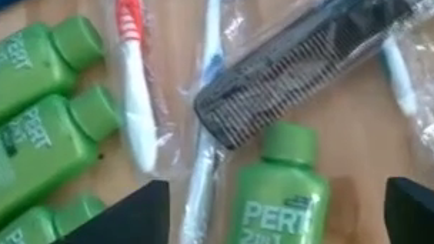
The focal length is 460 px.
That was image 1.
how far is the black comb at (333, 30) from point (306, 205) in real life 7.5 centimetres
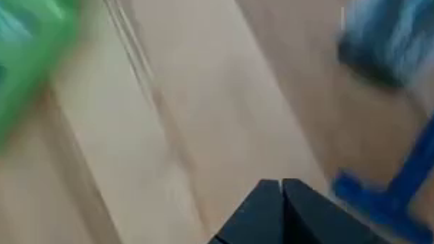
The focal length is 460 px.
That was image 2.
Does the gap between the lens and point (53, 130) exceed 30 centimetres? nope
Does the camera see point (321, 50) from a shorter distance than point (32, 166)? yep
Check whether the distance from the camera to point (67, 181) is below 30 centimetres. yep
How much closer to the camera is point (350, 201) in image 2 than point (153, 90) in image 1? 5.9 centimetres
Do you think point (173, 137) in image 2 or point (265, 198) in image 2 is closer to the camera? point (265, 198) in image 2
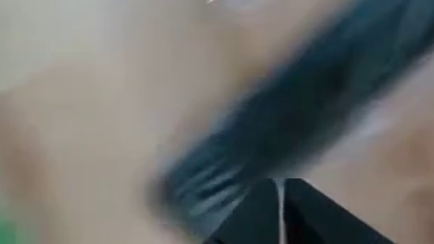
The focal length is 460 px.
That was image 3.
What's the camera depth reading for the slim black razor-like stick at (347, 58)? 13.2 centimetres
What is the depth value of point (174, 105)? 13.6 centimetres
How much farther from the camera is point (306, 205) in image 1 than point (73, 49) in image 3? 3.9 centimetres
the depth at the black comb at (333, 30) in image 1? 19.5 centimetres
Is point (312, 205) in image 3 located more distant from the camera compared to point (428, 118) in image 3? nope
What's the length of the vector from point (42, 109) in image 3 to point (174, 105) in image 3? 3.9 centimetres
